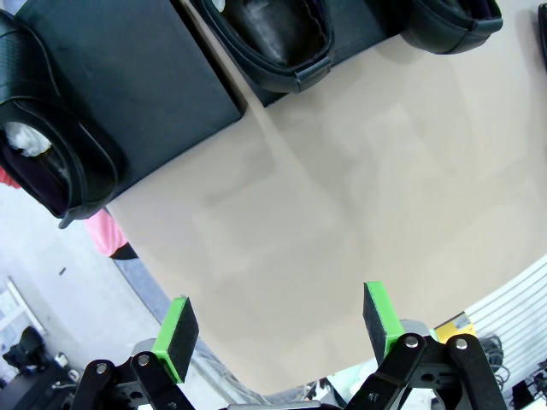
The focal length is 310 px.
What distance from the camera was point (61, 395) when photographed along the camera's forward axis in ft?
5.181

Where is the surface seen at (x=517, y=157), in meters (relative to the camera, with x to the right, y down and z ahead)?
(0.316, -0.069, 0.313)

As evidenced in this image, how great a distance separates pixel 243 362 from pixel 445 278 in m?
0.318

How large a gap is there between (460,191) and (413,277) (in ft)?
0.410

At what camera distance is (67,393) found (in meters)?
1.644

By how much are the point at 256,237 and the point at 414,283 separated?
0.215 meters

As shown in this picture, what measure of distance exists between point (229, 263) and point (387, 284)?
205mm

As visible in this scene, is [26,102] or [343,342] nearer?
[26,102]

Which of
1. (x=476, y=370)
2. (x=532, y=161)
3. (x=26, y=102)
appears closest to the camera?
(x=476, y=370)

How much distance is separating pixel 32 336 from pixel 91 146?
8.090ft

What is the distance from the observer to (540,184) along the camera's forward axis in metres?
0.318

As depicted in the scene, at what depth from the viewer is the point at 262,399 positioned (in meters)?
1.600

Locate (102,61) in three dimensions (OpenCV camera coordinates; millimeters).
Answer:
(-166, -142, 240)

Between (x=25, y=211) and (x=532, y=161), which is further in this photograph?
(x=25, y=211)

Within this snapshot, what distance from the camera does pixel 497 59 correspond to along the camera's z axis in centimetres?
28.2

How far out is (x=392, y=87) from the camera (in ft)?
1.015

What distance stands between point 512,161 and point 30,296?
255.3 centimetres

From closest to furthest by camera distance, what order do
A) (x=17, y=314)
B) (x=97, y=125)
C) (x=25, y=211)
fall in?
(x=97, y=125) → (x=25, y=211) → (x=17, y=314)

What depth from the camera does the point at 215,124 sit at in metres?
0.277

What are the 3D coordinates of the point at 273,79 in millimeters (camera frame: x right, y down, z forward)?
(-2, -85, 189)

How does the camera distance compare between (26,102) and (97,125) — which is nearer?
(26,102)

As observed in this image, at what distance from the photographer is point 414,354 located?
0.084 m

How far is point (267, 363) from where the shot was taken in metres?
0.428
